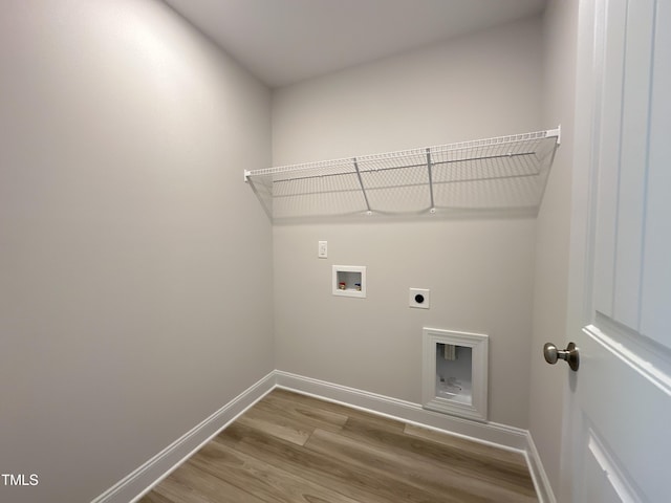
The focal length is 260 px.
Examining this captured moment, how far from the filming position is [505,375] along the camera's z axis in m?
1.53

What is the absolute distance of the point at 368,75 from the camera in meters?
1.76

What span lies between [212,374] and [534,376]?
6.09 ft

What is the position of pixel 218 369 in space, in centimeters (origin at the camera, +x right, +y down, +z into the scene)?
(-75, 76, 169)

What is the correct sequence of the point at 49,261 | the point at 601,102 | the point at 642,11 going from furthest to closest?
the point at 49,261 > the point at 601,102 > the point at 642,11

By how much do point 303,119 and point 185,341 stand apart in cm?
169

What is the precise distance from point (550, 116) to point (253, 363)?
2.31m

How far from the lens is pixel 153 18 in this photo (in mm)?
1295

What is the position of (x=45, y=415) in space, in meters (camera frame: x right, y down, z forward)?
(-1.08, 0.61, 0.99)

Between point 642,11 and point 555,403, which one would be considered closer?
point 642,11

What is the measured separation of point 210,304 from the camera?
1626mm

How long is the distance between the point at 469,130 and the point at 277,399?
226 cm

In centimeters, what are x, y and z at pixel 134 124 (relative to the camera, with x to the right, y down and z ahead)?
(-94, -60, 124)

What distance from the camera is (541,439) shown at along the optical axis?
1287 mm

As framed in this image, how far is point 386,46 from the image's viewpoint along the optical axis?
1.62 metres

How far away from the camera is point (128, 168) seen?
1.22 metres

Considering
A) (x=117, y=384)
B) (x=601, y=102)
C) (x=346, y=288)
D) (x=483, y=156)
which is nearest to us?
(x=601, y=102)

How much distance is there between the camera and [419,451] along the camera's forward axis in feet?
4.99

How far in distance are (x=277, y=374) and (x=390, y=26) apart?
8.22 ft

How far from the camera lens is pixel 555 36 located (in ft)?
3.89

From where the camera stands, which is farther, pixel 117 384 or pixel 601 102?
pixel 117 384

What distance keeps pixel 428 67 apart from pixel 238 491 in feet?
8.33
